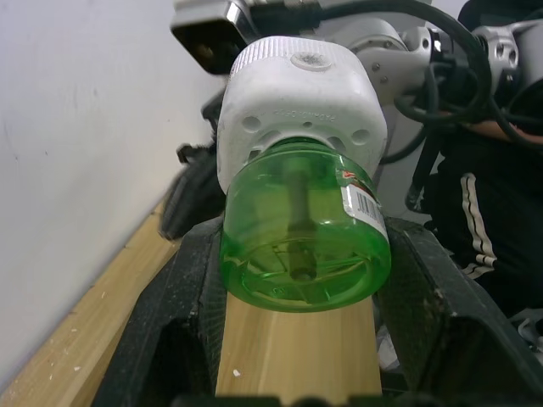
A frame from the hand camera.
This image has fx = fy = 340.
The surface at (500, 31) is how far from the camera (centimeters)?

22.8 cm

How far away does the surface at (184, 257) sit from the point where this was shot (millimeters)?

74 mm

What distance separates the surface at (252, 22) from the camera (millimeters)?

163 mm

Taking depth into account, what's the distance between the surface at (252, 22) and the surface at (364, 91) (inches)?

3.7 in

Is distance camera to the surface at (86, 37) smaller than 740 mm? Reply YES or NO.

YES

